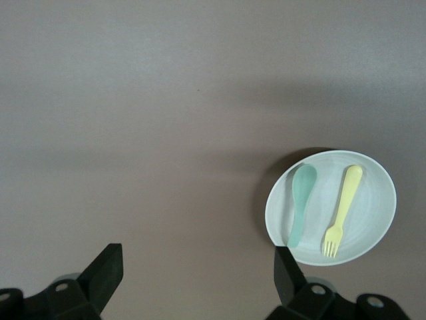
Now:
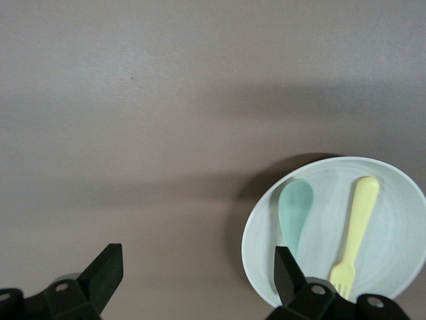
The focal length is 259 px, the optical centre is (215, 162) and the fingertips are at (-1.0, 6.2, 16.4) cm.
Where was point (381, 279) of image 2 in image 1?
[361, 239]
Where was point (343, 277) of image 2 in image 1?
[334, 236]
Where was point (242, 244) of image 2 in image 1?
[265, 210]
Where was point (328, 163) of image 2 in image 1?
[328, 154]
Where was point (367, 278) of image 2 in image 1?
[351, 238]
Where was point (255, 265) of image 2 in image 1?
[273, 226]
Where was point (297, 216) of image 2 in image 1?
[304, 191]
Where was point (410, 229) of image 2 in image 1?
[382, 204]
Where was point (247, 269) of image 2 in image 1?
[268, 227]
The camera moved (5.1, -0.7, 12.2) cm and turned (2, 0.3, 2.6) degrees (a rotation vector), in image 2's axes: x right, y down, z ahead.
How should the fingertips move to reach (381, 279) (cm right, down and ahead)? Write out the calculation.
In image 1: (361, 239)
Lens distortion: small
Without the rotation = (361, 239) rotated by (-2, -0.3, -2.6) degrees = (364, 242)
Disparity in y = 242 - 279 = -37 px
Pixels from centre = 242 - 162 = 80 px
Depth = (focal length * move down - pixels from centre * move ahead) / disparity = (259 * (-0.7) - 80 * 12.2) / (-37) = (-181.3 - 976) / (-37) = -1157.3 / (-37) = 31.3 cm
Right of the camera ≈ 20.3 cm
Down from the camera ≈ 14.3 cm
Offset = (right, down, depth) - fingertips = (20.3, 14.3, 31.3) - (-1.0, 6.2, 16.4) = (21.3, 8.1, 14.9) cm
Is that point where the fingertips would close? no
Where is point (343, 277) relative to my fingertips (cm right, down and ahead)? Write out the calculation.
In image 1: (334, 236)
Lens distortion: small
Without the rotation = (334, 236) rotated by (-2, -0.3, -2.6) degrees = (337, 240)
Disparity in y = 240 - 277 = -37 px
Pixels from centre = 240 - 162 = 78 px
Depth = (focal length * move down - pixels from centre * move ahead) / disparity = (259 * (-0.7) - 78 * 12.2) / (-37) = (-181.3 - 951.6) / (-37) = -1132.9 / (-37) = 30.6 cm
Right of the camera ≈ 15.4 cm
Down from the camera ≈ 13.6 cm
Offset = (right, down, depth) - fingertips = (15.4, 13.6, 30.6) - (-1.0, 6.2, 16.4) = (16.4, 7.4, 14.2) cm
Is that point where the fingertips would close? no
